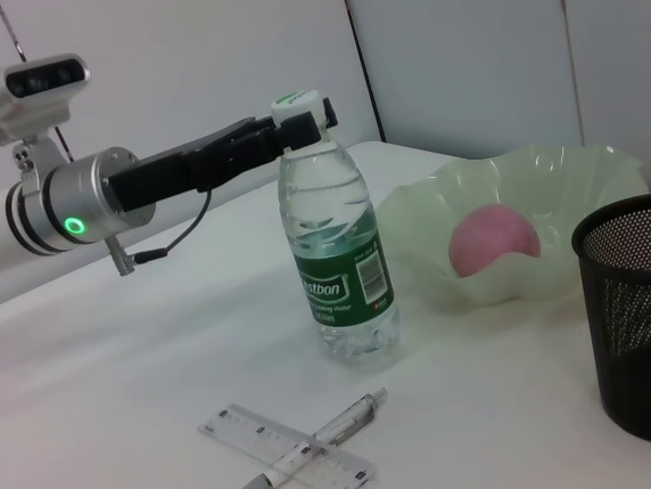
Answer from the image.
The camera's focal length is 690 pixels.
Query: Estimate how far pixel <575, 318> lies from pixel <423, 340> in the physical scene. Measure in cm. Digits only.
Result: 10.3
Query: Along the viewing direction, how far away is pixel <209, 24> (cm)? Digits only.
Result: 83.9
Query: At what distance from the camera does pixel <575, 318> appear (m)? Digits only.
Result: 0.461
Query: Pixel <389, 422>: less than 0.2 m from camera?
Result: No
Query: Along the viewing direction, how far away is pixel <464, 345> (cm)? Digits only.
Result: 46.9
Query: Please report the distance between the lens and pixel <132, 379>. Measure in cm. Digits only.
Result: 56.3
